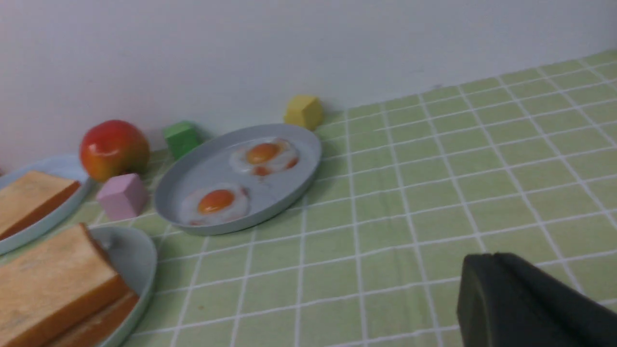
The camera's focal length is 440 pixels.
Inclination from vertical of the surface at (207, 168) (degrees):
87 degrees
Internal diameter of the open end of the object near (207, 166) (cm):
18.1 cm
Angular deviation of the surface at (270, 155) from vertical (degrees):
85 degrees
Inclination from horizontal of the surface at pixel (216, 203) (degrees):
10 degrees
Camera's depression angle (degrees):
33 degrees
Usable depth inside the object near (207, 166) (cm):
1.7 cm
